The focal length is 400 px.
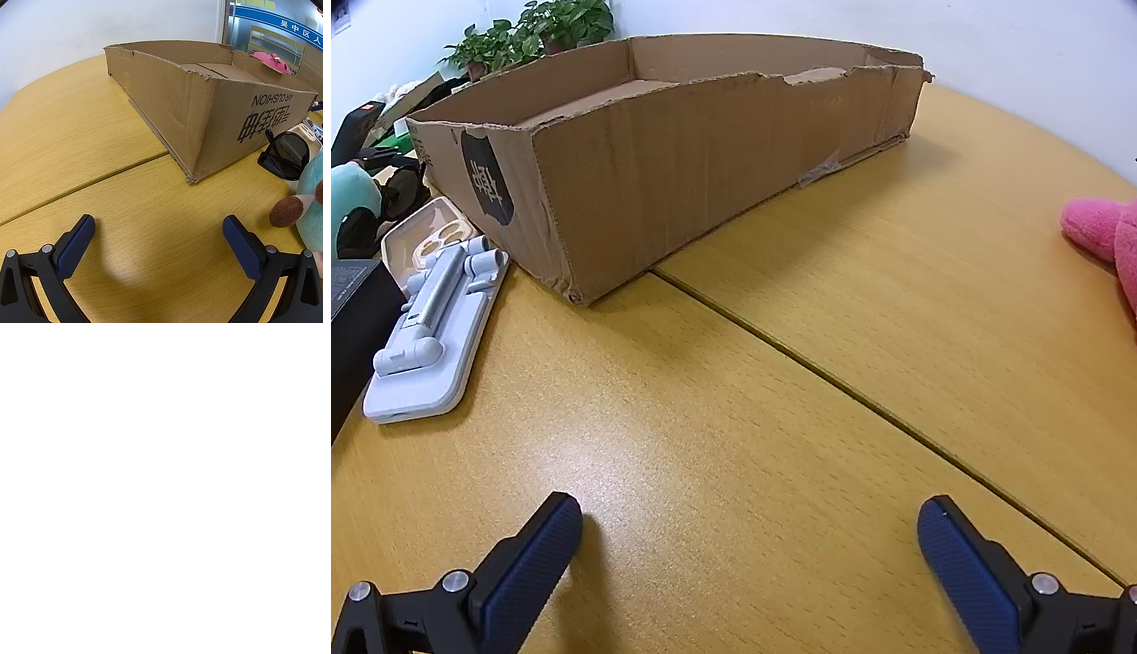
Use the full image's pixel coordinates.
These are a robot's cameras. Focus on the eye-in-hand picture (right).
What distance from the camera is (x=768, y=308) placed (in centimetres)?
16.6

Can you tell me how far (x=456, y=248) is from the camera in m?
0.178

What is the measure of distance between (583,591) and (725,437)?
0.067m

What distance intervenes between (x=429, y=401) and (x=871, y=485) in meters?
0.167

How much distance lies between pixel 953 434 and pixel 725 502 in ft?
0.271

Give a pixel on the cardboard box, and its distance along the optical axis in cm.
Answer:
[681,157], 15.7 cm

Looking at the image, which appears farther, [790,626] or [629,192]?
[629,192]

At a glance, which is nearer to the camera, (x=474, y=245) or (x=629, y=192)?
(x=629, y=192)

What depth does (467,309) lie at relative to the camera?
158 mm

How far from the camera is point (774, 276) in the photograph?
18.1 centimetres

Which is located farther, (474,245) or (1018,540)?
(474,245)

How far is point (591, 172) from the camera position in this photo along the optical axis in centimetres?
12.8

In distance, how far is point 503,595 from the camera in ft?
0.187

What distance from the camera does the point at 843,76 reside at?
200 millimetres

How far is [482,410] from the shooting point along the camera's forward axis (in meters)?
0.135

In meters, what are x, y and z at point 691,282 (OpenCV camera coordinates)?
(-0.019, -0.021, 0.180)

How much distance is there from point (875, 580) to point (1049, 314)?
17.0 cm

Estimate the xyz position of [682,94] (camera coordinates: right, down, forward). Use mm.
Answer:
(-20, -92, 136)
